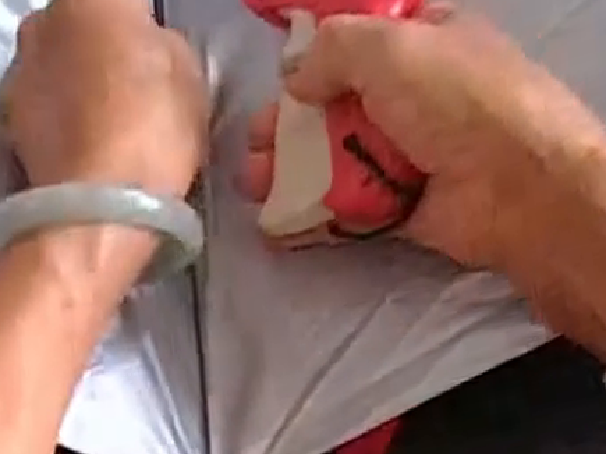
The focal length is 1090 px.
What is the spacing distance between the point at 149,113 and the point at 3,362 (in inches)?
4.02

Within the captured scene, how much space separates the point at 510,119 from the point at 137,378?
150mm

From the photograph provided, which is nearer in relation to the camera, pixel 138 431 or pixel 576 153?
pixel 576 153

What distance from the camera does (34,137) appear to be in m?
0.371

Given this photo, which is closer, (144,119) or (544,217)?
(544,217)

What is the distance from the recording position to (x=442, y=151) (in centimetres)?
33.5

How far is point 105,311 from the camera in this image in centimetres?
32.0

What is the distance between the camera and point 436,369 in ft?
1.142

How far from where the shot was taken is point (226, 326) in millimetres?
390

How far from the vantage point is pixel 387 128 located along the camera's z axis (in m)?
0.345

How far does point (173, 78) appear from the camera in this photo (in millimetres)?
367

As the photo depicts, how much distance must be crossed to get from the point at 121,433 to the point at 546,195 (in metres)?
0.154

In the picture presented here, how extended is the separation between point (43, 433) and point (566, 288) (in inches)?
6.18

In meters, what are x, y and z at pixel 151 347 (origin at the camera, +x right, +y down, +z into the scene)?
(-0.053, 0.042, 0.373)

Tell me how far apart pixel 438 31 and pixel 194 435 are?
152 millimetres

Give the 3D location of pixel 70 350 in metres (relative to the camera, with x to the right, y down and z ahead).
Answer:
(-0.067, 0.035, 0.310)

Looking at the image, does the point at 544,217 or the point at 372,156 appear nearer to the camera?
the point at 544,217

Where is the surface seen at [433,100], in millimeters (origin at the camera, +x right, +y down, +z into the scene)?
(39, -38, 331)

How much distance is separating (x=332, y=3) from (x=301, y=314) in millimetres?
113

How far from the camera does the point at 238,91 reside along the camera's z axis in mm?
448

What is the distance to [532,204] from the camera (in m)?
0.318
